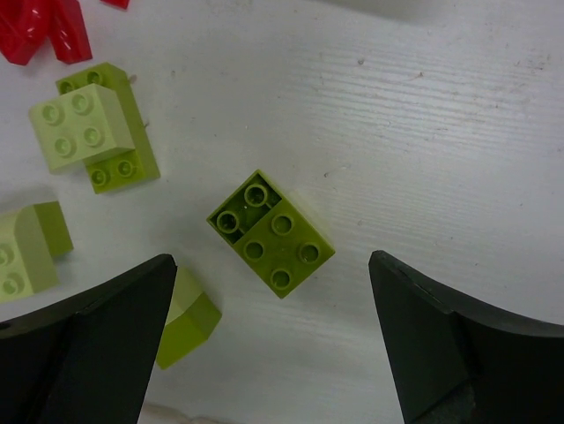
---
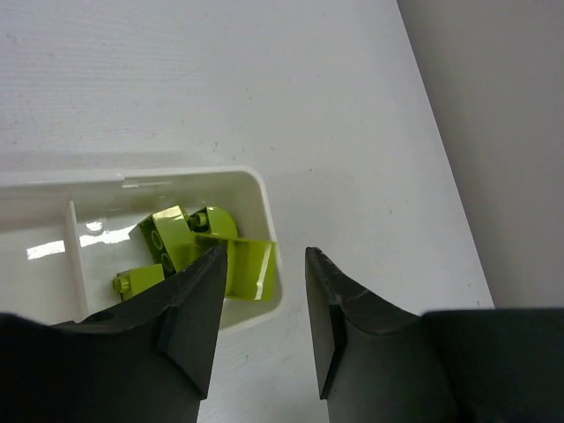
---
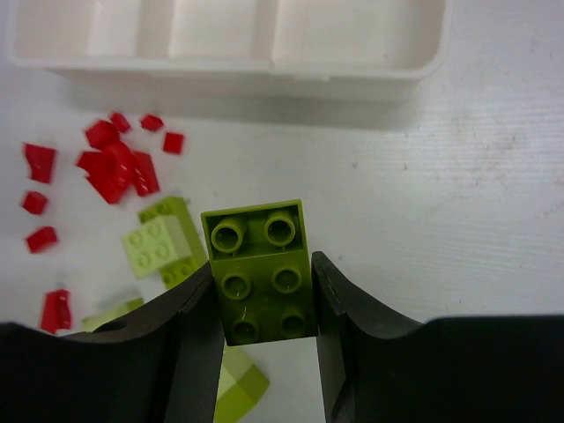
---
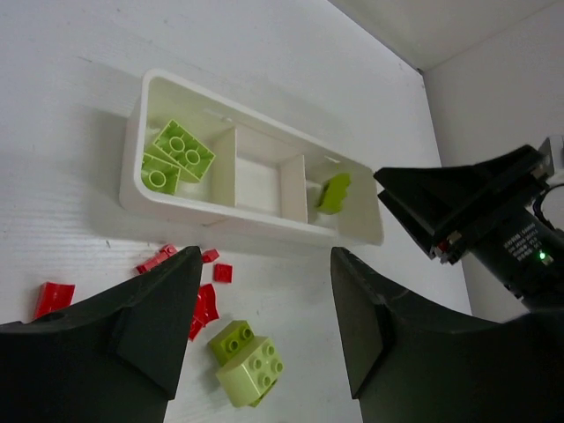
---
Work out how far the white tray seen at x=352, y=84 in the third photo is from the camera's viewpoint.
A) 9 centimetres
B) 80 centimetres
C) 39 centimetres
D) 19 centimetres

D) 19 centimetres

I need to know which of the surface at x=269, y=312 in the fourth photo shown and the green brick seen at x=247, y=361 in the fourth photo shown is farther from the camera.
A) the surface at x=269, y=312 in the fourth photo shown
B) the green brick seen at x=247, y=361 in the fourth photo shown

A) the surface at x=269, y=312 in the fourth photo shown

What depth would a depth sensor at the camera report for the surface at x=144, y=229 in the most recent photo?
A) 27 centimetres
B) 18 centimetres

A) 27 centimetres

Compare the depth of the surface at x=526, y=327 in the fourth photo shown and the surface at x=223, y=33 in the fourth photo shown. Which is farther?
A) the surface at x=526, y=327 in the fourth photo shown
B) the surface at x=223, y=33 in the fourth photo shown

B) the surface at x=223, y=33 in the fourth photo shown

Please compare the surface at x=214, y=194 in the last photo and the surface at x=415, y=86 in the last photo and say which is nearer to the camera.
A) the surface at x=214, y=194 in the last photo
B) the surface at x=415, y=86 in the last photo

A) the surface at x=214, y=194 in the last photo

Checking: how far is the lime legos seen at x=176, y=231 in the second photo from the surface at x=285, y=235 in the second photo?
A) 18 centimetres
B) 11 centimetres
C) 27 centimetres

B) 11 centimetres

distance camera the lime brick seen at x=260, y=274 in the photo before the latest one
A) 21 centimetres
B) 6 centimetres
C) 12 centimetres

C) 12 centimetres

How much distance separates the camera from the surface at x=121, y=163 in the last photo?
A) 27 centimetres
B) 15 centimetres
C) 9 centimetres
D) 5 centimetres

A) 27 centimetres

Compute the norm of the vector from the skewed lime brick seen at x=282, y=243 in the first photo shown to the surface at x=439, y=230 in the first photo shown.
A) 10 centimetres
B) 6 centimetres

A) 10 centimetres

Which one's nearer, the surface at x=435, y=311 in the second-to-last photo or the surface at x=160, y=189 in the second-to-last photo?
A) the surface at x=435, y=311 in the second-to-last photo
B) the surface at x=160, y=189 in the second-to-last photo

A) the surface at x=435, y=311 in the second-to-last photo

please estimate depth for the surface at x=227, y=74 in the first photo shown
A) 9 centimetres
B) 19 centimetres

B) 19 centimetres

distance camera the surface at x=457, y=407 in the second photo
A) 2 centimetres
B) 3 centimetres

B) 3 centimetres

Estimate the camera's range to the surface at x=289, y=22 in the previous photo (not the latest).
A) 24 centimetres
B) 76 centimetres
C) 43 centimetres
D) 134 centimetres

A) 24 centimetres

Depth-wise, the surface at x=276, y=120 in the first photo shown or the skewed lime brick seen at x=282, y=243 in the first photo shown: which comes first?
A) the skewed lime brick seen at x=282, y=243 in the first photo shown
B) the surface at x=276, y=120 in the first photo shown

A) the skewed lime brick seen at x=282, y=243 in the first photo shown

